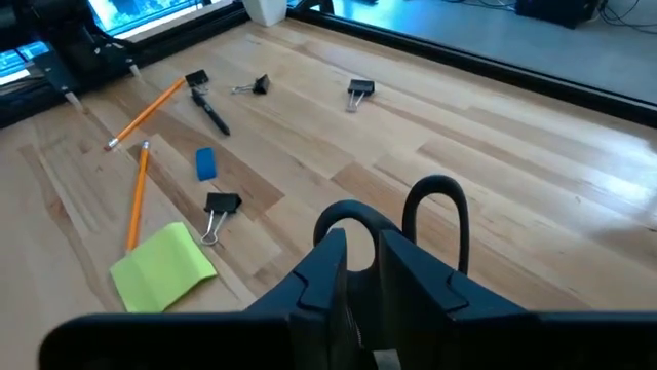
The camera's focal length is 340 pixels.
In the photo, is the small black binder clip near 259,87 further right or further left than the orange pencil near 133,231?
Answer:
Right.
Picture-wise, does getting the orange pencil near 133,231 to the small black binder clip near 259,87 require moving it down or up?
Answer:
Up.
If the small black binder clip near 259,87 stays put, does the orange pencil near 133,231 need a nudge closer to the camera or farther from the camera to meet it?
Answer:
Farther.
